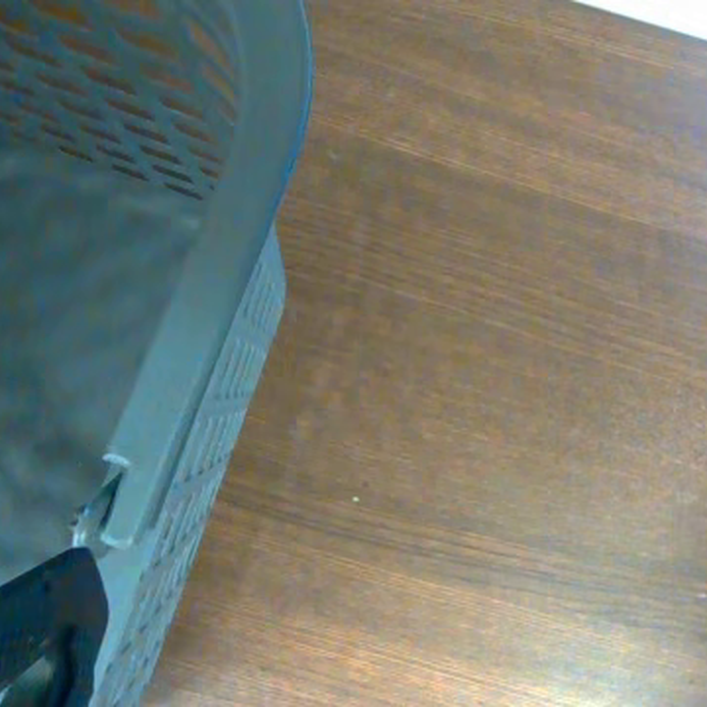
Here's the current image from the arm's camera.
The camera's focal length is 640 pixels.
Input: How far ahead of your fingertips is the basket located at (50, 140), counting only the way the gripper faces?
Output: 343 millimetres
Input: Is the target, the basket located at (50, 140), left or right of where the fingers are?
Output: left
